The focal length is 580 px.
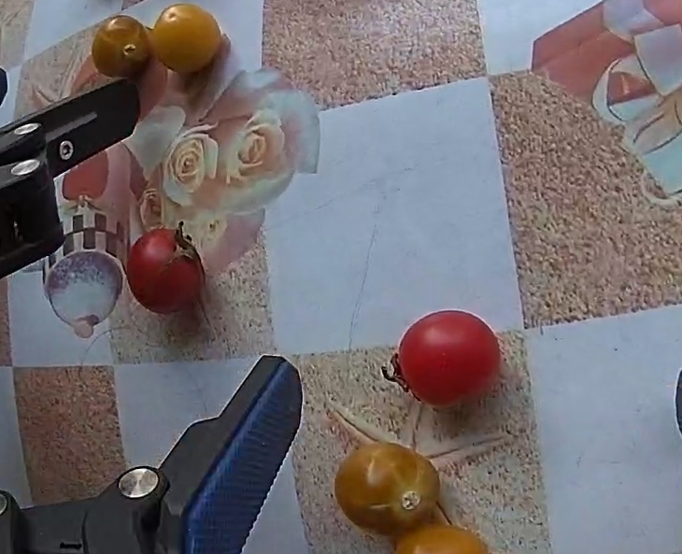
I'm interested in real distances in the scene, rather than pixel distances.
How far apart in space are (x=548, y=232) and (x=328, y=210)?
0.057m

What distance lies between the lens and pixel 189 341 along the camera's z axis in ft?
0.550

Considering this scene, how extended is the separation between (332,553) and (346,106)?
0.399 ft

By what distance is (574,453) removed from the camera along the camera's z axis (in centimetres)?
12.3

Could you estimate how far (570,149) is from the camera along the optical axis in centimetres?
12.6

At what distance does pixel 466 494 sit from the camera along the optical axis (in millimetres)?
133

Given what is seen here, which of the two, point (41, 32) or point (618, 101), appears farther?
point (41, 32)

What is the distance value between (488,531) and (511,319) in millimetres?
54

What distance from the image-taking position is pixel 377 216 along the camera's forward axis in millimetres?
145

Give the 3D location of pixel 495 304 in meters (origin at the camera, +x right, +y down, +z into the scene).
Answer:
(0.036, 0.007, 0.132)

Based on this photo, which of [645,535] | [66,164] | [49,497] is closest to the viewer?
[645,535]

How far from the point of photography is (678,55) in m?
0.115

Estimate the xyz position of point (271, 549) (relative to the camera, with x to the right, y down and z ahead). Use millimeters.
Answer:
(-24, 79, 154)

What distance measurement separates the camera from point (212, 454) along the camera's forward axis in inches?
3.56

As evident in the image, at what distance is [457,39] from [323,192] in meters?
0.054

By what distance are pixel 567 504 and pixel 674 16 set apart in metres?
0.126

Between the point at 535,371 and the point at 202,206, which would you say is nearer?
the point at 535,371

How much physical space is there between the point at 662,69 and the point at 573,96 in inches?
0.95

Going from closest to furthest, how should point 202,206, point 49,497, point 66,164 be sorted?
1. point 66,164
2. point 202,206
3. point 49,497

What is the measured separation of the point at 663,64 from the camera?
4.59 inches

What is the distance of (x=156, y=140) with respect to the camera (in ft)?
0.583

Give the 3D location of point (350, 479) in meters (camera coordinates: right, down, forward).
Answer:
(0.000, 0.046, 0.127)

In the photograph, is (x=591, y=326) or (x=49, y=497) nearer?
(x=591, y=326)
